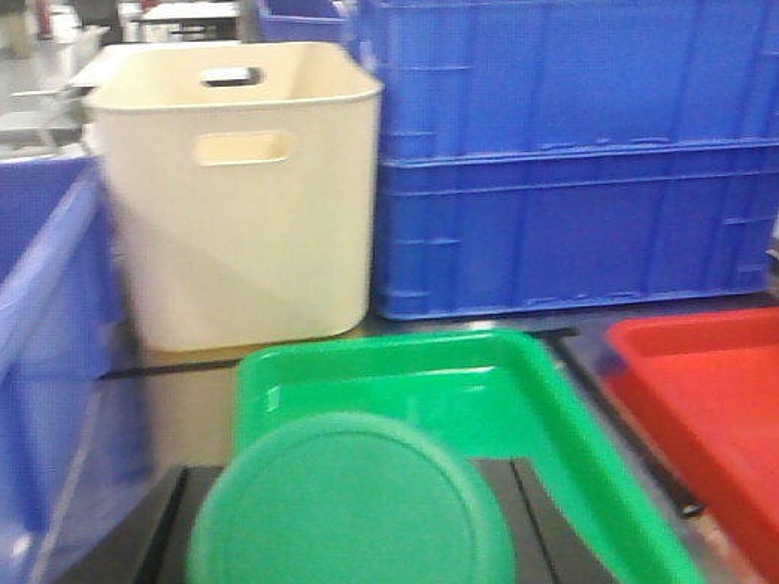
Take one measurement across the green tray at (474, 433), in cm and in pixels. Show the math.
Real size ≈ 32.8 cm
Endpoints: (269, 348), (659, 511)
Size in the image = √((659 - 269)² + (511 - 348)²) = 423 px
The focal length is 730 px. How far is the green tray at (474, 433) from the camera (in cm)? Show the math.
Distance from the camera = focal length · real size / size in the image = 730 · 32.8 / 423 = 56.6 cm
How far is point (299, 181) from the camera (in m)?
0.62
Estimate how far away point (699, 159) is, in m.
0.69
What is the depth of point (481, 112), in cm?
64.9
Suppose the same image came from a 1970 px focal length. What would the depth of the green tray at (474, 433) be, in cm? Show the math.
Distance from the camera = focal length · real size / size in the image = 1970 · 32.8 / 423 = 152.8 cm
